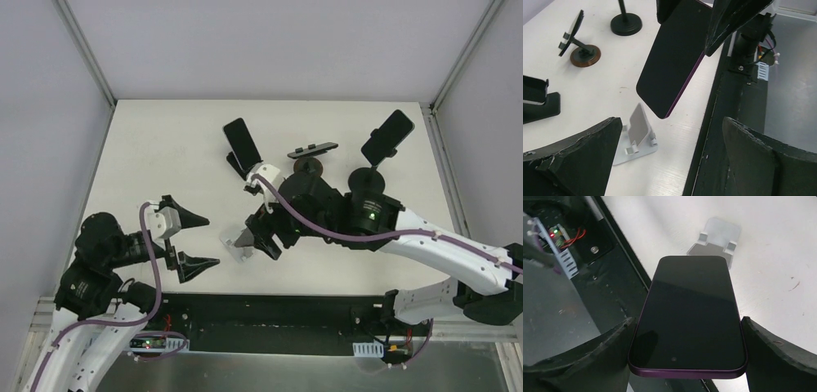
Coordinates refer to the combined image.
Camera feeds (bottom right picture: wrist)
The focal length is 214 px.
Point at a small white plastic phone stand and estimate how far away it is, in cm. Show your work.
Pixel: (715, 237)
Edge pixels: (699, 234), (735, 246)
Apparent span = √((735 - 699)² + (246 - 234)²) = 38 px
Actual span ≈ 7.2 cm
Depth = focal length · actual span / apparent span = 214 · 7.2 / 38 = 40.5 cm
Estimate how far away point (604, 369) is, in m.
0.092
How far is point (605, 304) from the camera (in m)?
0.433
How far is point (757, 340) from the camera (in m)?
0.109
